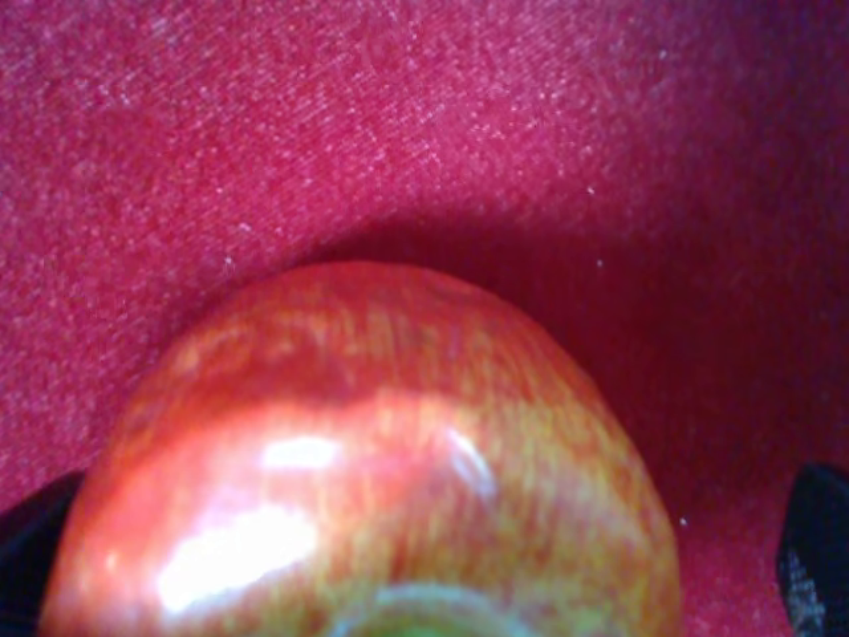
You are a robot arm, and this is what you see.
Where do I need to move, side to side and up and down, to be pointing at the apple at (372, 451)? 0.9 cm to the left and 3.6 cm up
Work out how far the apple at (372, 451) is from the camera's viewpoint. about 7.5 cm
